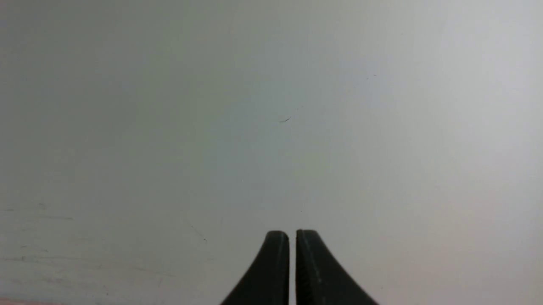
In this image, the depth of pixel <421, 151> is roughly 15.5 inches.
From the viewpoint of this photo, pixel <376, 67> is 14.9 inches away.
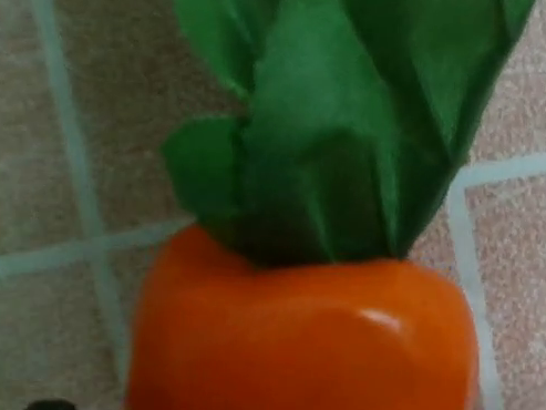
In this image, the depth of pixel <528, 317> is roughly 4.9 inches.
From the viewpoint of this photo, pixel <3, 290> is 5.3 inches away.
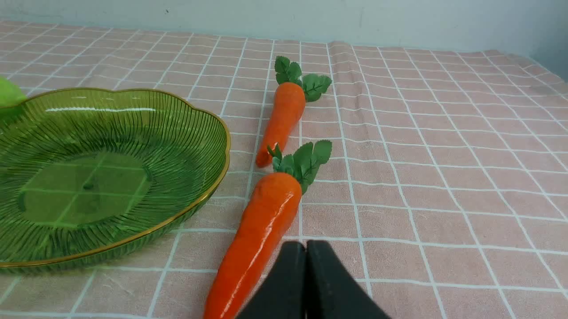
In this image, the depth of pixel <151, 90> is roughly 16.9 inches.
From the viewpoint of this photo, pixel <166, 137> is 16.6 inches away.
